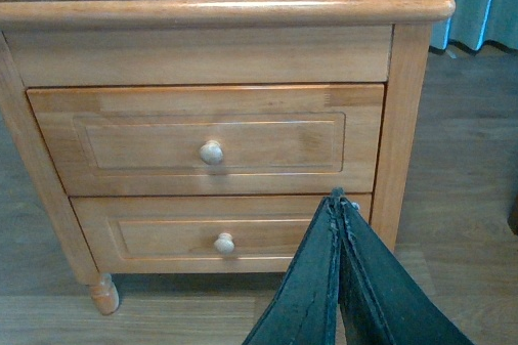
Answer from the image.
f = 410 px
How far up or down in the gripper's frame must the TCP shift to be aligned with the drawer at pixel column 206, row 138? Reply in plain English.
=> In the tool frame, the vertical correction needed to align with the drawer at pixel column 206, row 138 is 17.8 cm down.
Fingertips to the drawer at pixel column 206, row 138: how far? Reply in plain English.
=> The distance from the fingertips to the drawer at pixel column 206, row 138 is 36.4 cm.
